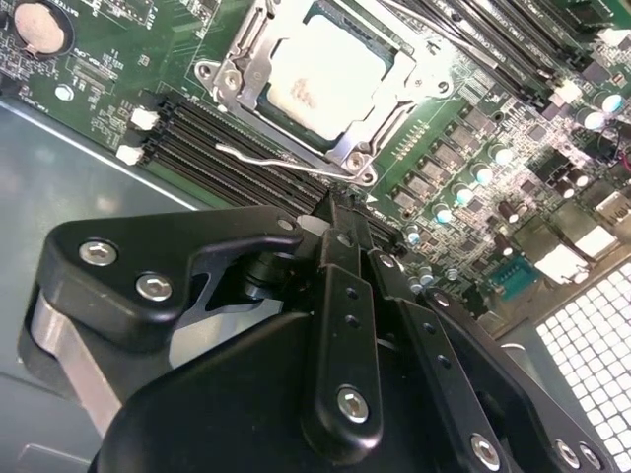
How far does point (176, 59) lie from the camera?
17.5 cm

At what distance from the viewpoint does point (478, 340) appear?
0.340ft

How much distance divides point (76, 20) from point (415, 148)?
16.4 centimetres

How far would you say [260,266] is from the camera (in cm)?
10.6

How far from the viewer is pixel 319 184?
0.677 feet

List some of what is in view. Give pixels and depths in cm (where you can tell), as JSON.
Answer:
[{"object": "thin wire locking lever", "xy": [257, 162]}, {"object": "cpu cover", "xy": [238, 74], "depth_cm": 17.2}]

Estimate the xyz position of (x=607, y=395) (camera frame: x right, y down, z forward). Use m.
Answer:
(0.126, 0.069, 0.166)

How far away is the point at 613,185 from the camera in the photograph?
0.635 feet

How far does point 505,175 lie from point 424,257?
63 millimetres

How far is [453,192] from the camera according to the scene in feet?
0.68

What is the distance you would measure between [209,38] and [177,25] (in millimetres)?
14

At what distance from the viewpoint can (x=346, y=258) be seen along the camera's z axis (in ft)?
0.37

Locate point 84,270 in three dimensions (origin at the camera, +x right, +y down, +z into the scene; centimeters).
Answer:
(-3.9, 0.6, 6.6)

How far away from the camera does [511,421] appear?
88mm

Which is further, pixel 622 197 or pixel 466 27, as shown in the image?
pixel 622 197

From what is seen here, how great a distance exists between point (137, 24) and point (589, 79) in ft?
0.63

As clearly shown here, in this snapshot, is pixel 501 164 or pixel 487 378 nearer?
pixel 487 378

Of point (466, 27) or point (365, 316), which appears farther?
point (466, 27)
